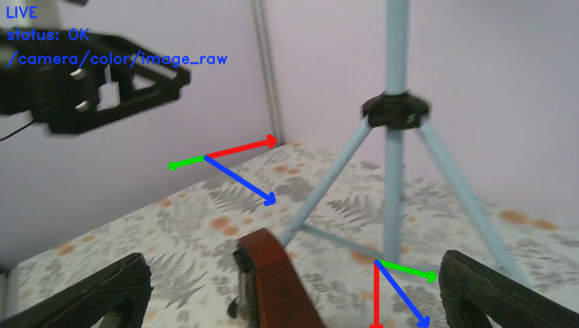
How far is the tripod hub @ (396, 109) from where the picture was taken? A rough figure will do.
270 mm

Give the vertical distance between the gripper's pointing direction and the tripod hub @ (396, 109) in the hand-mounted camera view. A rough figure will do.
3 mm up

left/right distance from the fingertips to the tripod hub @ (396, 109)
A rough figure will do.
90 mm right

